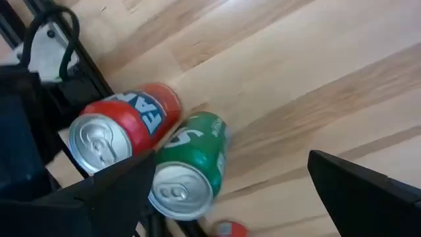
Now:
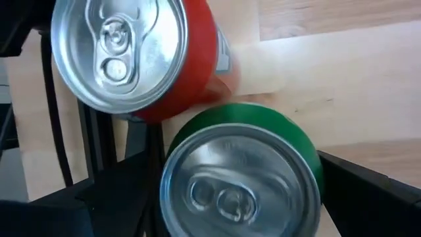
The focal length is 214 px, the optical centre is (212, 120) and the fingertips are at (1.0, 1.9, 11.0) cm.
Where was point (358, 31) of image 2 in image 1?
[239, 44]
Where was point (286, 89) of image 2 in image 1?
[213, 97]
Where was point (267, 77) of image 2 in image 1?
[198, 93]
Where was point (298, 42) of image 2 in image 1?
[206, 65]
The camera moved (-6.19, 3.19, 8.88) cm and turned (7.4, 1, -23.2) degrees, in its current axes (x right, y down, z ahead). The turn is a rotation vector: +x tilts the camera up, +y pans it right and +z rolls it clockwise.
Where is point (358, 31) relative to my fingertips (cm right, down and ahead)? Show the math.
Match in image 1: (239, 44)
Lens distortion: small
Without the rotation = (239, 44) rotated by (-7.4, -1, 23.2) degrees = (256, 89)
Parallax in x = 256 − 358 = -102 px
Pixels from centre = 256 − 212 = 44 px
Depth = (focal length × move right − pixels from centre × move ahead) / parallax = (214 × (-6.19) − 44 × 8.88) / (-102) = (-1324.66 − 390.72) / (-102) = -1715.38 / (-102) = 16.8 cm
Right of the camera ≈ 11.6 cm
Down from the camera ≈ -7.1 cm
Offset = (right, down, depth) − fingertips = (11.6, -7.1, 16.8) − (1.0, 1.9, 11.0) = (10.6, -9.0, 5.8) cm
Is that point where the fingertips would close? no
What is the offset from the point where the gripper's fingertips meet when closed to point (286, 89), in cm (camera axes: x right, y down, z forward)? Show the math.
Match in image 1: (213, 97)
Lens distortion: small
Without the rotation = (213, 97) rotated by (-7.4, -1, 23.2) degrees = (213, 125)
Parallax in x = 213 − 286 = -73 px
Pixels from centre = 213 − 212 = 1 px
Depth = (focal length × move right − pixels from centre × move ahead) / parallax = (214 × (-6.19) − 1 × 8.88) / (-73) = (-1324.66 − 8.88) / (-73) = -1333.54 / (-73) = 18.3 cm
Right of the camera = (x − centre x) × depth / focal length = (286 − 212) × 18.3 / 214 = 6.3 cm
Down from the camera = (y − centre y) × depth / focal length = (89 − 120) × 18.3 / 214 = -2.7 cm
Offset = (right, down, depth) − fingertips = (6.3, -2.7, 18.3) − (1.0, 1.9, 11.0) = (5.3, -4.6, 7.3) cm
Is that point where the fingertips would close? no
